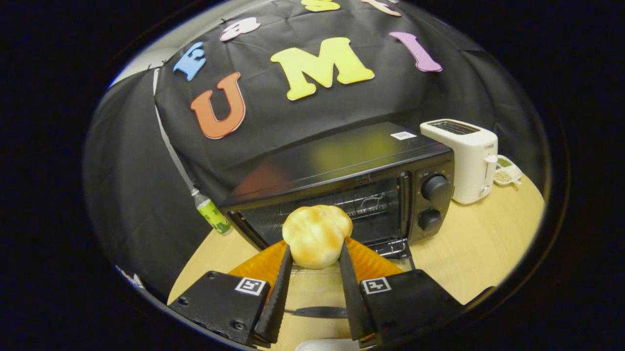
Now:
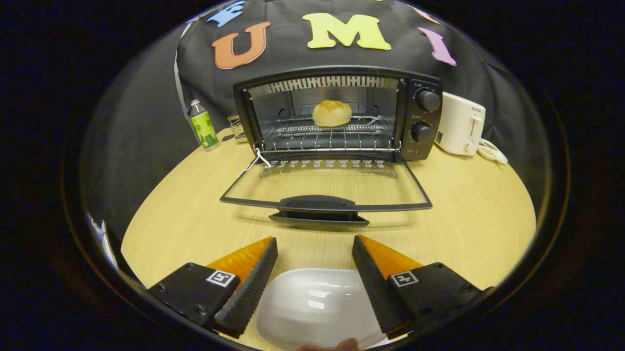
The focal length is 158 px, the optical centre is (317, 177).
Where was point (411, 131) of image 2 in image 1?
[418, 224]
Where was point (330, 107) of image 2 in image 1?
[327, 212]
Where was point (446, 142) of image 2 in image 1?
[461, 193]
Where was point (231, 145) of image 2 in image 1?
hidden
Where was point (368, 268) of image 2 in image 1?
on the gripper
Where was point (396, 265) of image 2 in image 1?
on the gripper
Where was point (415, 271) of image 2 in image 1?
on the gripper
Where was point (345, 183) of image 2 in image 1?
hidden
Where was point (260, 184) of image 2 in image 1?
hidden
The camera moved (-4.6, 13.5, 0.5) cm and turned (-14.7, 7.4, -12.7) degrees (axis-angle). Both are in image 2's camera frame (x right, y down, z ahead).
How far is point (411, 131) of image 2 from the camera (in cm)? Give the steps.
In image 1: (418, 224)
Lens distortion: too large to triangulate
Depth by eye ≈ 20.6 cm
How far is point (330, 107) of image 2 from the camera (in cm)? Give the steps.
In image 1: (327, 212)
Lens distortion: too large to triangulate
Depth by eye ≈ 24.3 cm
